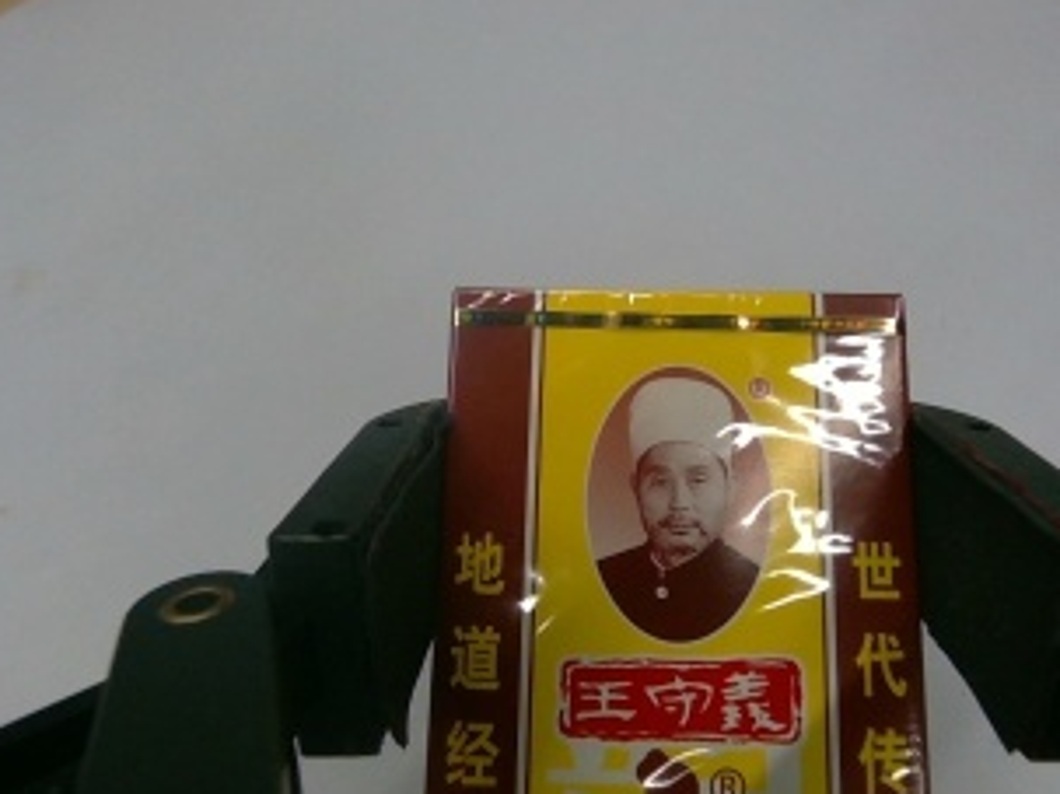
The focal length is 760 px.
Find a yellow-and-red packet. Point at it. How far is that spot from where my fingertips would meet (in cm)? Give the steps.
Where the fingertips would meet: pixel (663, 463), depth ~ 11.4 cm
Yellow-and-red packet: pixel (676, 648), depth ~ 8.6 cm
Ahead = object depth - fingertip depth = 8.6 - 11.4 = -2.8 cm
Right of the fingertips ~ -0.1 cm
Down from the fingertips ~ 1.9 cm
Distance = sqrt(ahead**2 + right**2 + down**2) = sqrt((-2.8)**2 + (-0.1)**2 + 1.9**2) = 3.4 cm
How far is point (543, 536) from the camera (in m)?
0.090
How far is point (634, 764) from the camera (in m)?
0.083
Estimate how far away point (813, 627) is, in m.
0.087
